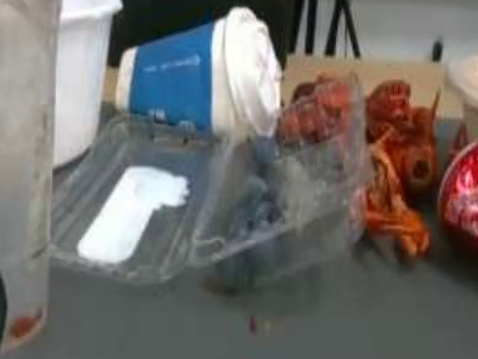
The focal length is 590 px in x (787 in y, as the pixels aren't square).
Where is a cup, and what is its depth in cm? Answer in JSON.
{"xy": [211, 75], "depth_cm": 48.9}
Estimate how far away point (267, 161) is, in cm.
45.6
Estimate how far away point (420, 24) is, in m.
2.871
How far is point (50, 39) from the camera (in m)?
0.247
